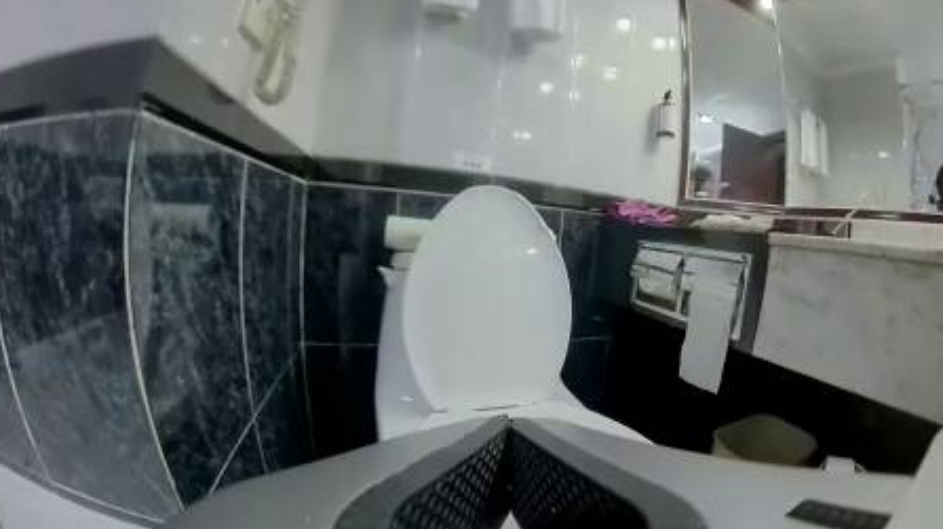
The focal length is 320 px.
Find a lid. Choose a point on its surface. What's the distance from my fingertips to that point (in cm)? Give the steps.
Where the fingertips would meet: pixel (534, 404), depth: about 11.0 cm
Lid: pixel (488, 289), depth: about 64.6 cm
Ahead = object depth - fingertip depth = 64.6 - 11.0 = 53.6 cm
Right of the fingertips: about -5.7 cm
Down from the fingertips: about 1.1 cm
Straight-line distance = sqrt(ahead^2 + right^2 + down^2) = sqrt(53.6^2 + (-5.7)^2 + 1.1^2) = 53.9 cm
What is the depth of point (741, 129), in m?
1.02
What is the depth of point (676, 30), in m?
1.01
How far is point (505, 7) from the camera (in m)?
0.79
